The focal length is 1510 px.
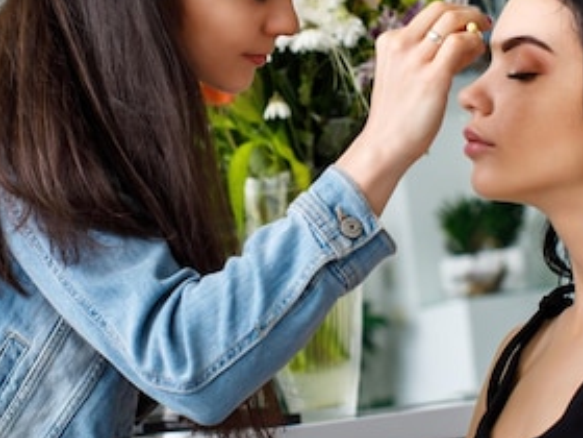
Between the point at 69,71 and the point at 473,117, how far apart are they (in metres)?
0.37

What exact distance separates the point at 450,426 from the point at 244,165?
468mm

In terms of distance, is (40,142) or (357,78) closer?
(40,142)

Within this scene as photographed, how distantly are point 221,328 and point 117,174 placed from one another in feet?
0.63

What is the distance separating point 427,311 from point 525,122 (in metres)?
2.41

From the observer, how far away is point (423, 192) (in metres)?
3.92

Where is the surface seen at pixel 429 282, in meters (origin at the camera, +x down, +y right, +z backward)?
(0.16, 0.36, -3.90)

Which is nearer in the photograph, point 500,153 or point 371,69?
point 500,153

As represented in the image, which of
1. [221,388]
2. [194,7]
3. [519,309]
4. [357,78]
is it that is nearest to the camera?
[221,388]

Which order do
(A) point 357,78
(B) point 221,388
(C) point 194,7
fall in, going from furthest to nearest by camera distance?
(A) point 357,78 > (C) point 194,7 > (B) point 221,388

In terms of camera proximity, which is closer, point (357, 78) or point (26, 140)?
point (26, 140)

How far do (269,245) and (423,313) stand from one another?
8.64 ft

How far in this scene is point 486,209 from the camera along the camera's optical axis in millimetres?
3974

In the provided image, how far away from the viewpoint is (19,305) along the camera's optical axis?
1.17 metres

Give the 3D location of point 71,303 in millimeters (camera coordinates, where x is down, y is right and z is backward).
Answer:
(61, -160, -1104)

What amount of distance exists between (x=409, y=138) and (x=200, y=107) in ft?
0.73

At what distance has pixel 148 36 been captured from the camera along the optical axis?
121 centimetres

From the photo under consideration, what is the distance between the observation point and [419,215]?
13.0 feet

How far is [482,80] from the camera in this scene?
136cm

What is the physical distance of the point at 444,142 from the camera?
402 cm

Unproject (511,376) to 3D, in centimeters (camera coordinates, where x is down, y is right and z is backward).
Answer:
(15, 21, -145)

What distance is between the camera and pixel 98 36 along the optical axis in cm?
123

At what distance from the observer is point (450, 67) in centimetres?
113
